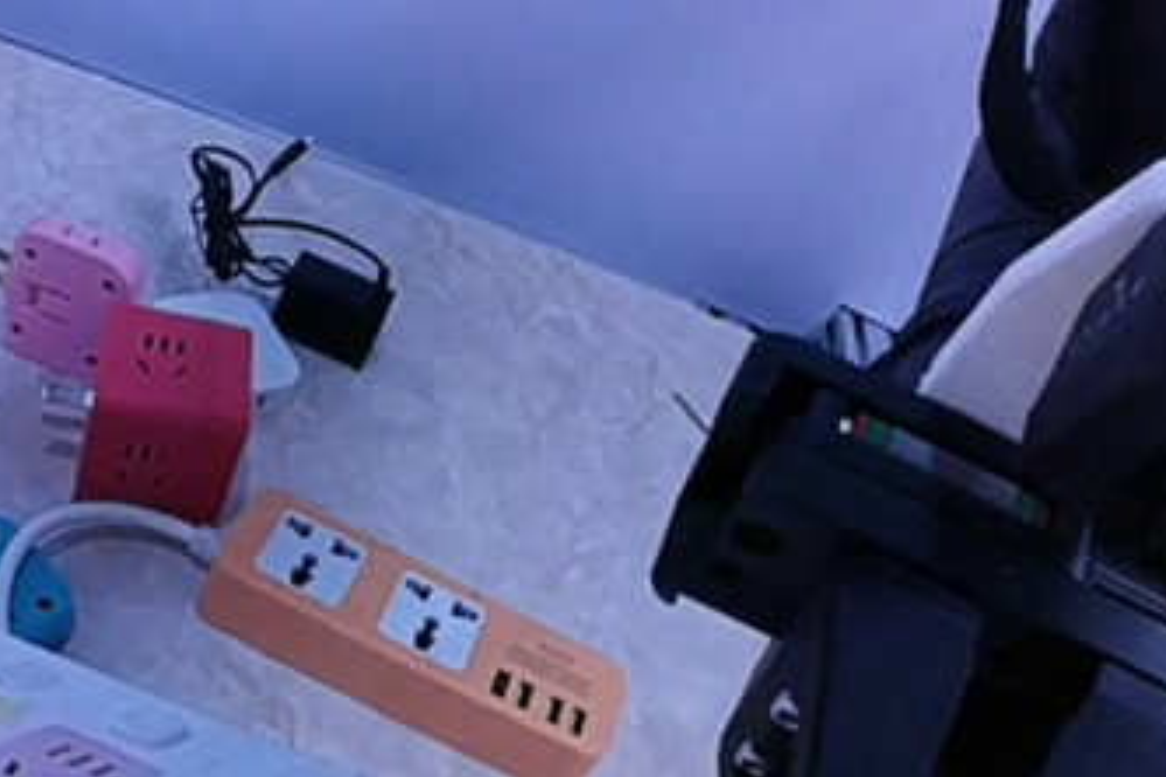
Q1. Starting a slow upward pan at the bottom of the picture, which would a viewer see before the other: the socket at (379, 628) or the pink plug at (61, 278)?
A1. the socket

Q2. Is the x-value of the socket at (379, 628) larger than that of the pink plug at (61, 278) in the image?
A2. yes

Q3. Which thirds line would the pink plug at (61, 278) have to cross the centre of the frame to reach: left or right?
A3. right

